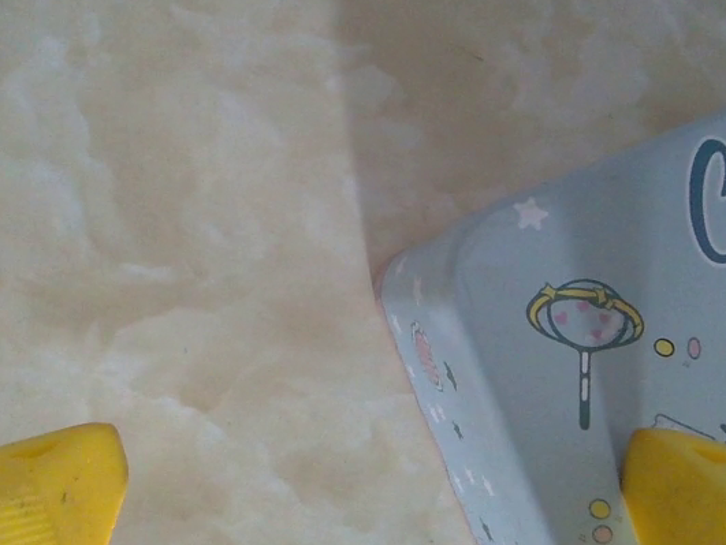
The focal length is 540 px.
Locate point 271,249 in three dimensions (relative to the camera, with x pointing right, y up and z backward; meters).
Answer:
(-0.027, 0.007, -0.160)

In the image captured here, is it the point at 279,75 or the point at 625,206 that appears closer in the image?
the point at 625,206

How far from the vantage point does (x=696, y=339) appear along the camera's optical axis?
0.098 metres

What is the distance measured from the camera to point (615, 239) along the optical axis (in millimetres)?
97

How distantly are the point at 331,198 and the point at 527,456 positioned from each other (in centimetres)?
9.8

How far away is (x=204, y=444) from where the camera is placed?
15.3 cm

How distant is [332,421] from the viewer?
0.524ft

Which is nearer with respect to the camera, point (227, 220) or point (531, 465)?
point (531, 465)

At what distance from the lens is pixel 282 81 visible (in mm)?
163

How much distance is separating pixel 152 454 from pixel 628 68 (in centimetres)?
19.8

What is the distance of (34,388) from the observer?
146 mm

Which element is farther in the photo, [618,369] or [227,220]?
[227,220]

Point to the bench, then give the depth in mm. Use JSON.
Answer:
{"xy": [145, 201], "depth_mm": 154}

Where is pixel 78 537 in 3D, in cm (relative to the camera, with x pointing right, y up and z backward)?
(-4.4, -4.1, -8.3)

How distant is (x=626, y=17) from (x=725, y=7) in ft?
0.139

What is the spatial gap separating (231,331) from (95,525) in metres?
0.073

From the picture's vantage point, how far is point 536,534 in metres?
0.096

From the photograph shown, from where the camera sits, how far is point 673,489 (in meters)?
0.081
